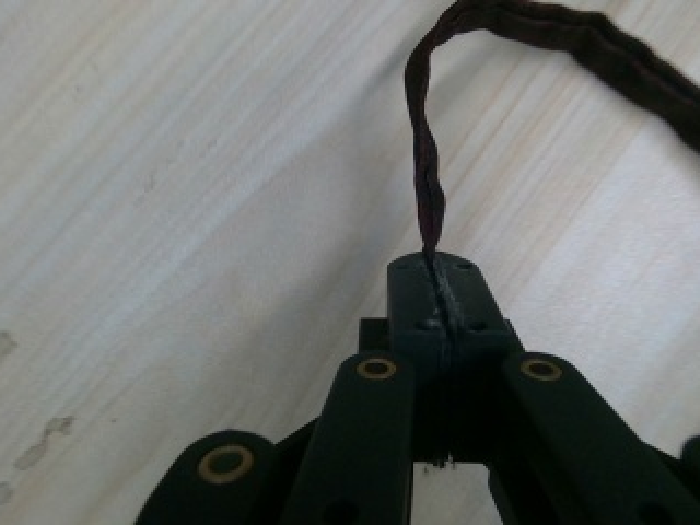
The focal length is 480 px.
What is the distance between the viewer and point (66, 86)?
13.5 cm

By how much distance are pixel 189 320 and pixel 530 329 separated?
0.302 ft

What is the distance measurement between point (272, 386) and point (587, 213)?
98 mm

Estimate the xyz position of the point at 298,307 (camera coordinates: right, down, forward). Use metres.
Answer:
(-0.014, 0.012, 0.129)

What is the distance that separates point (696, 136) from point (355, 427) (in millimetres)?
129

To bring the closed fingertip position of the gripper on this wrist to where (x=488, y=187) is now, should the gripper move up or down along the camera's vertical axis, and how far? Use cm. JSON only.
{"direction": "up", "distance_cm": 2.8}

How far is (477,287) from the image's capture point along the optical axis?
0.300 ft

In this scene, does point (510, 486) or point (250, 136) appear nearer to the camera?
point (510, 486)

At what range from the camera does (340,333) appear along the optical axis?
5.04 inches

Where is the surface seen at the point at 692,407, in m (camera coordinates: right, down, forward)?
(0.094, 0.040, 0.123)

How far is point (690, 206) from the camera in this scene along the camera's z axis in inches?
4.95

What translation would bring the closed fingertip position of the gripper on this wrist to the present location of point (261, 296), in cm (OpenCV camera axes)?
(-4.2, 0.2, 1.7)

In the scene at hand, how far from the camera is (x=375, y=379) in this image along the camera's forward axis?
72 mm

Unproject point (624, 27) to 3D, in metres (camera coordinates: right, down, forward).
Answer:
(0.079, -0.067, 0.129)

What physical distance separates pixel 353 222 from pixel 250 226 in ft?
0.091

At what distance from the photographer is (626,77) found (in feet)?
0.414

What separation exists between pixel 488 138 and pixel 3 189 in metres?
0.132

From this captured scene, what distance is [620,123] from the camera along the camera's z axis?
0.128m

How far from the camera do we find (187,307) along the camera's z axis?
0.130 metres

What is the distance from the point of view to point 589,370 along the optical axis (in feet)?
0.409

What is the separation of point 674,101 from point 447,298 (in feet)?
0.315

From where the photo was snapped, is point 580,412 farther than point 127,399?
No

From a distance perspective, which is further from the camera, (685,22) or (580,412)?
(685,22)

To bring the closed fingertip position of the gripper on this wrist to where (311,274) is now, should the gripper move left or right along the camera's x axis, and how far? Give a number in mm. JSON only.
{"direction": "left", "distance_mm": 29}

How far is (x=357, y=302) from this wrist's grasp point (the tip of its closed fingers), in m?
0.023
